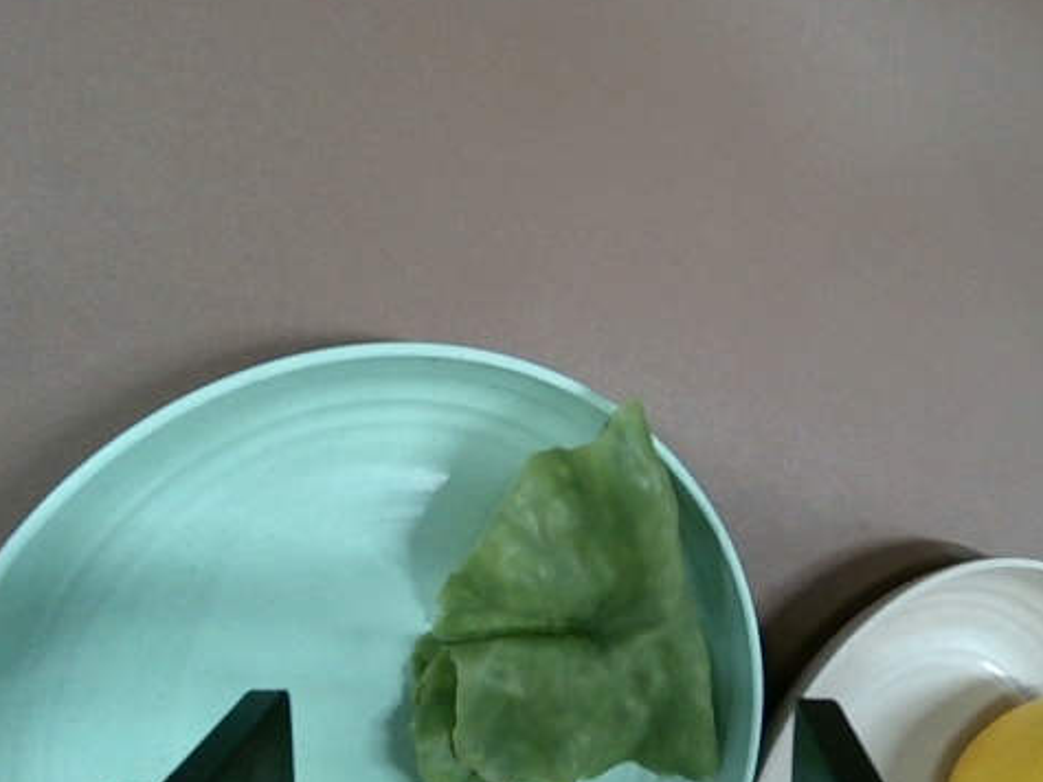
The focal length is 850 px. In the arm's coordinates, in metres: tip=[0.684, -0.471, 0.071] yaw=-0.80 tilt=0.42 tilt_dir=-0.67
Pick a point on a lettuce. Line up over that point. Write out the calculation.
Lettuce: at (558, 671)
Going straight down, the gripper lands at: (470, 658)
Gap right in the picture ≈ 0.022 m
Gap up in the picture ≈ -0.005 m
Picture right, in the arm's axes = (cos(yaw), sin(yaw)) = (cos(-0.80), sin(-0.80)) = (0.697, -0.717)
Picture up, in the arm's axes = (-sin(yaw), cos(yaw)) = (0.717, 0.697)
Move = gap right × picture right + gap up × picture up = 0.022 × (0.697, -0.717) + (-0.005) × (0.717, 0.697) = (0.012, -0.019) m
Goal = tip + move = (0.684, -0.471) + (0.012, -0.019) = (0.696, -0.490) m
Length of the move = √(0.012² + (-0.019)²) = 0.022 m
Lined up before the move (within 0.02 m)? 0.022 ≥ 0.02, so no
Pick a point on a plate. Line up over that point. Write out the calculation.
Plate: at (271, 532)
Going straight down, the gripper lands at: (470, 658)
Gap right in the picture ≈ -0.046 m
Gap up in the picture ≈ 0.035 m
Picture right, in the arm's axes = (cos(yaw), sin(yaw)) = (cos(-0.80), sin(-0.80)) = (0.697, -0.717)
Picture up, in the arm's axes = (-sin(yaw), cos(yaw)) = (0.717, 0.697)
Move = gap right × picture right + gap up × picture up = -0.046 × (0.697, -0.717) + 0.035 × (0.717, 0.697) = (-0.007, 0.057) m
Goal = tip + move = (0.684, -0.471) + (-0.007, 0.057) = (0.677, -0.414) m
Length of the move = √((-0.007)² + 0.057²) = 0.057 m
Lined up before the move (within 0.02 m)? 0.057 ≥ 0.02, so no
